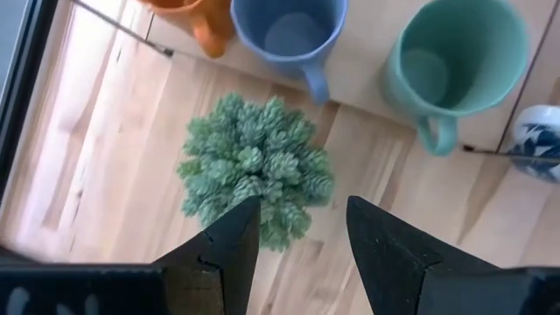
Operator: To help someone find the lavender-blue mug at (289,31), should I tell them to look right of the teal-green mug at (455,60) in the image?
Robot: no
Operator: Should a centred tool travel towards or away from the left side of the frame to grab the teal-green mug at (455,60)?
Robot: away from
